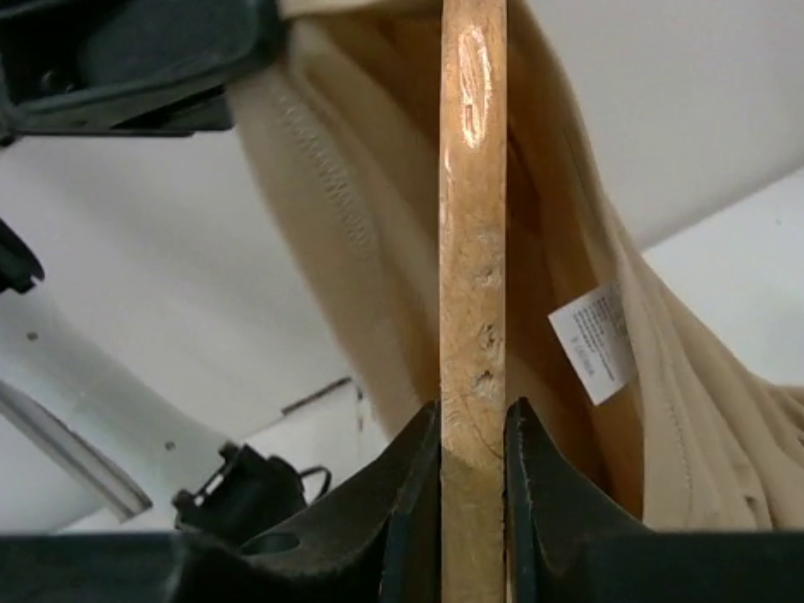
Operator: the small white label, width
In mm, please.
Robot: 16
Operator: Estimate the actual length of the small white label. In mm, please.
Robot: 26
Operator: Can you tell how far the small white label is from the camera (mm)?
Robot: 168
